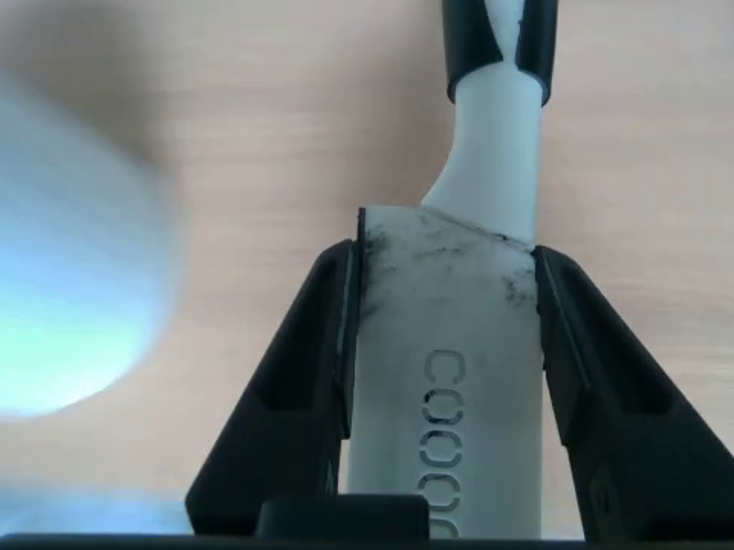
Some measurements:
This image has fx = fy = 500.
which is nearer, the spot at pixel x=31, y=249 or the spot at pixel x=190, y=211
Between the spot at pixel x=190, y=211 and the spot at pixel x=31, y=249, the nearer to the camera turns out to be the spot at pixel x=31, y=249.
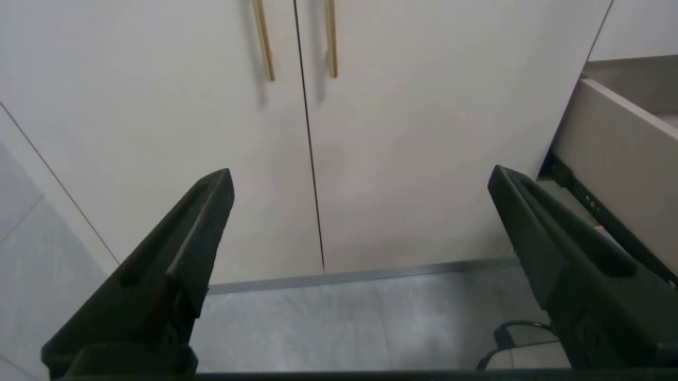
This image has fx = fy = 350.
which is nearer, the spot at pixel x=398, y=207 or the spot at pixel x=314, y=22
Between the spot at pixel x=314, y=22 and the spot at pixel x=398, y=207, the nearer to the camera turns out to be the spot at pixel x=314, y=22.
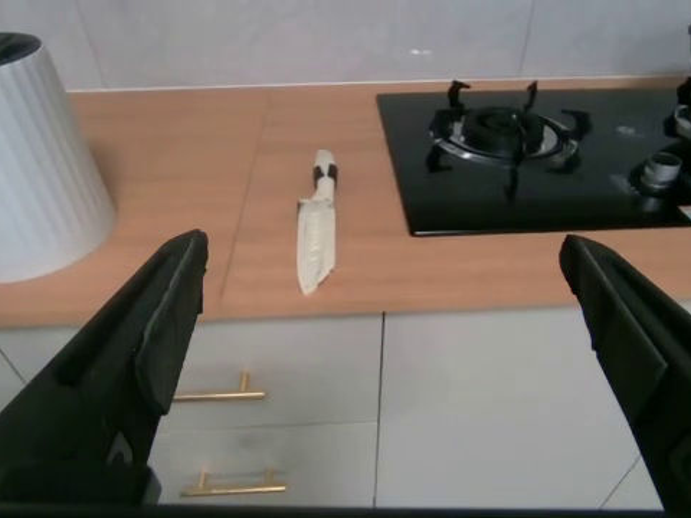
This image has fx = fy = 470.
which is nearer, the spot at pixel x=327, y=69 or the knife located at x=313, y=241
Between the knife located at x=313, y=241 and the spot at pixel x=327, y=69, the nearer to the camera turns out to be the knife located at x=313, y=241.
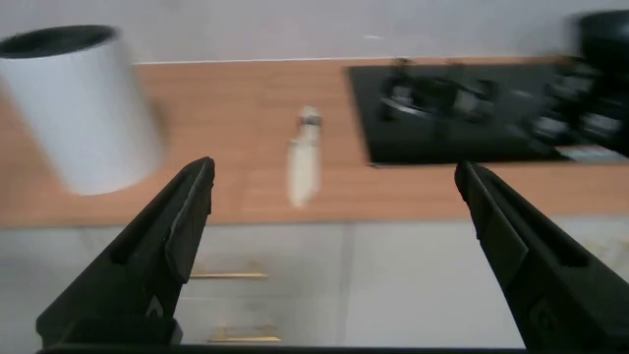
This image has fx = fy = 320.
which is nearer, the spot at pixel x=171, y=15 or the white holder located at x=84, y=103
Between the white holder located at x=84, y=103 and the spot at pixel x=171, y=15, the nearer to the camera turns out to be the white holder located at x=84, y=103.
